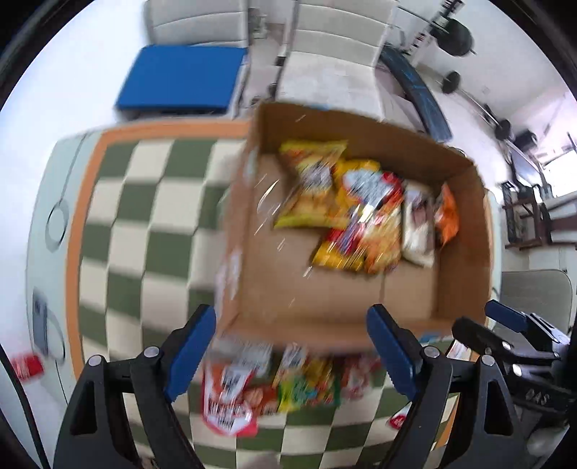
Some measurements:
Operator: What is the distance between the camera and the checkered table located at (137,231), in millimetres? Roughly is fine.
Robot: 287 millimetres
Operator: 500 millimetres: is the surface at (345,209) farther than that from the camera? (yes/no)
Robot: No
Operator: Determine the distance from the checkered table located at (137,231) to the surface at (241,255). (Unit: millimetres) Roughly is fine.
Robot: 183 millimetres
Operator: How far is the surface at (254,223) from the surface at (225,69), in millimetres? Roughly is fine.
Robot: 655 millimetres
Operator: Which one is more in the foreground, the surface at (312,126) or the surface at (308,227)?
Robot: The surface at (312,126)
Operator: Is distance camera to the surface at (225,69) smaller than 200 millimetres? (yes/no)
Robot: No
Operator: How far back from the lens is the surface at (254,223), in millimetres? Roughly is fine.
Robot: 296 millimetres
